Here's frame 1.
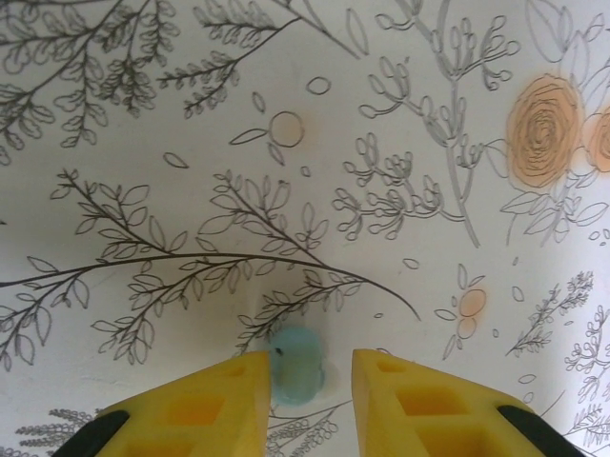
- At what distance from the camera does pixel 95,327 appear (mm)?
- ~86 millimeters
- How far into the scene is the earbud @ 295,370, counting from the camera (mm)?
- ~109 millimeters
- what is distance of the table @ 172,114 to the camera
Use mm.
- ~82 millimeters
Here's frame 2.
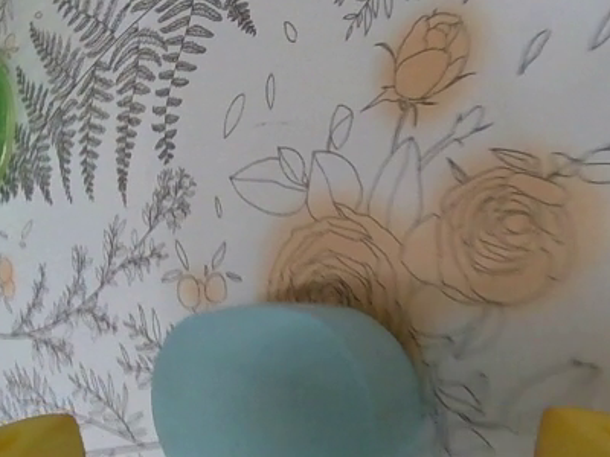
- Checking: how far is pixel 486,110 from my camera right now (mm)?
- ~116 millimeters
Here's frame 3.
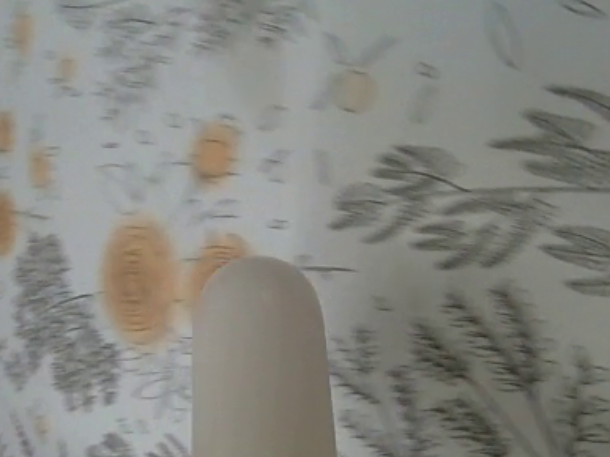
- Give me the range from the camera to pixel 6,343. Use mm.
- ~262 millimeters
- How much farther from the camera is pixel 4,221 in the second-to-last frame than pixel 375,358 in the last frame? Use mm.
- 93 millimeters
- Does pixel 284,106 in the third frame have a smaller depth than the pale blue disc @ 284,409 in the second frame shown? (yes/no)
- no
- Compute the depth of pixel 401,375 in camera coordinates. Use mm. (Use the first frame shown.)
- ~76 millimeters
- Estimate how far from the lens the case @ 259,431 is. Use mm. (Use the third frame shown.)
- ~82 millimeters
